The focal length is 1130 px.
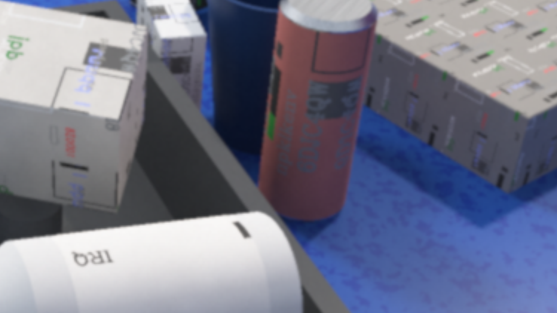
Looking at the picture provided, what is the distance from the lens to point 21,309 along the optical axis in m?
0.421

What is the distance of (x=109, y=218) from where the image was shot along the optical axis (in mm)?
652

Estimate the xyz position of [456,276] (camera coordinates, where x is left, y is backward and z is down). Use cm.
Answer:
(-10.0, -64.8, 6.8)

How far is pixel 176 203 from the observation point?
650mm

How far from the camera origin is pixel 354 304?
2.029 ft

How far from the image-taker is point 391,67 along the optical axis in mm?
759

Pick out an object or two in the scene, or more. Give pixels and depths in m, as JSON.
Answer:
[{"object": "bottle", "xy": [110, 312], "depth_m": 0.433}, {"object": "can", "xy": [315, 100], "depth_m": 0.621}]

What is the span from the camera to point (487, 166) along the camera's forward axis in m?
0.724

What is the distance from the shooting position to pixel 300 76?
0.616 metres

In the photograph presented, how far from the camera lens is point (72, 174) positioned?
0.564 meters
